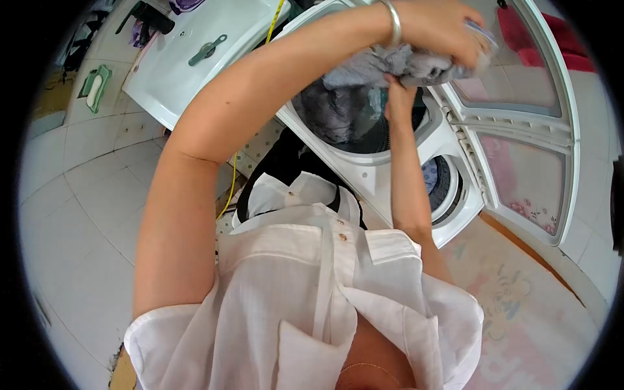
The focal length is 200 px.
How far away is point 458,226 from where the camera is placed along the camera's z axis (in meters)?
0.575

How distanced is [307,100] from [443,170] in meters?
0.626

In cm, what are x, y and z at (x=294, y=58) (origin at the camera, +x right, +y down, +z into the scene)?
(-2.0, -10.4, 11.2)

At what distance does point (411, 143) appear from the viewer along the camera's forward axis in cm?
33.4

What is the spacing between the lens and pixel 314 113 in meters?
0.780

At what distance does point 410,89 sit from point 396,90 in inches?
1.31

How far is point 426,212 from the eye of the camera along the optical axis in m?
0.344

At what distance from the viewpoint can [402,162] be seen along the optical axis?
346 mm

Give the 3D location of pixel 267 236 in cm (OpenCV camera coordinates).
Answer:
(-5.3, 3.0, 18.6)

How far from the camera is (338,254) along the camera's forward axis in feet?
0.664

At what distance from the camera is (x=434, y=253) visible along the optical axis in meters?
0.291

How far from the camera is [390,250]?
0.760 feet

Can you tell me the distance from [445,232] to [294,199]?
533mm

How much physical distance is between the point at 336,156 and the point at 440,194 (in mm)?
507

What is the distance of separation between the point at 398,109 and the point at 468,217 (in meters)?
0.499

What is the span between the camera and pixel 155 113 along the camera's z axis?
389mm

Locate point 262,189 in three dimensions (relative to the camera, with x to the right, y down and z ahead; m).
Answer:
(-0.128, -0.033, 0.409)
